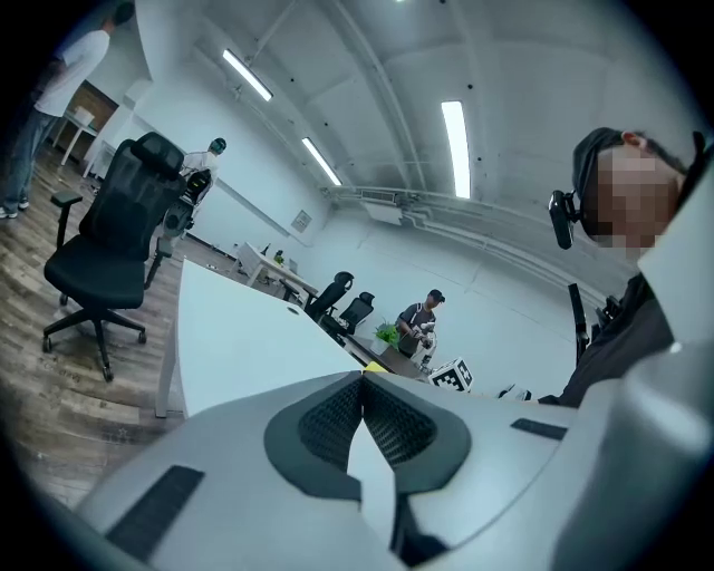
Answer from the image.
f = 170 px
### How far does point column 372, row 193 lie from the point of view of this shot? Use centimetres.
332.7

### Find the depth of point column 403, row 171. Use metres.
2.668

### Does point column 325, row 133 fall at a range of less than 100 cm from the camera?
no

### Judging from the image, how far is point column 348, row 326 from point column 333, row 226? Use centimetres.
339.5

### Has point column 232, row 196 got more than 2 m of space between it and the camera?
yes

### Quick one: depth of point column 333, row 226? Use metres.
4.942

